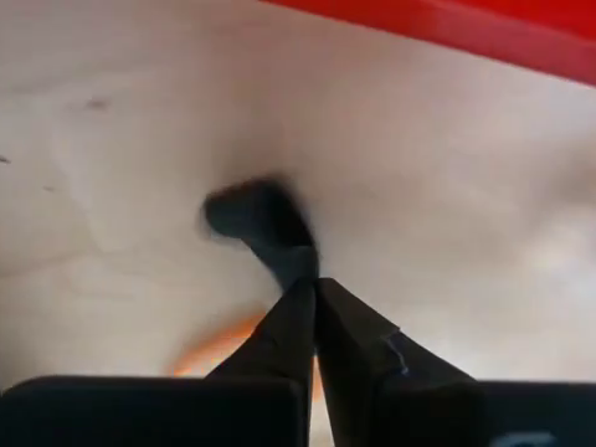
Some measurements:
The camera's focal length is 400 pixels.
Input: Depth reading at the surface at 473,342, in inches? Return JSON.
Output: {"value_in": 5.7}
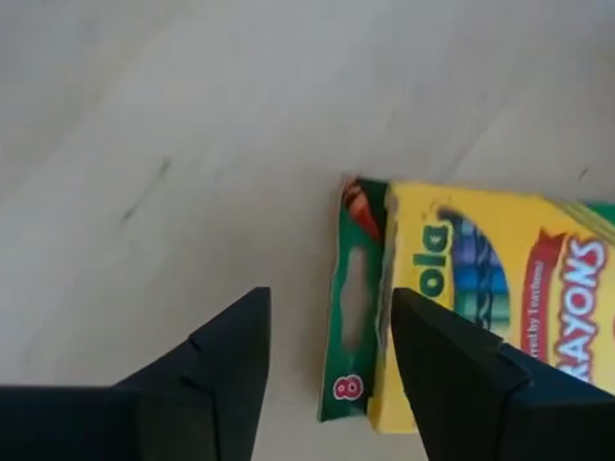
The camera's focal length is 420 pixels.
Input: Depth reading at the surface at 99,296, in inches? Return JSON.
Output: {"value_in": 4.5}
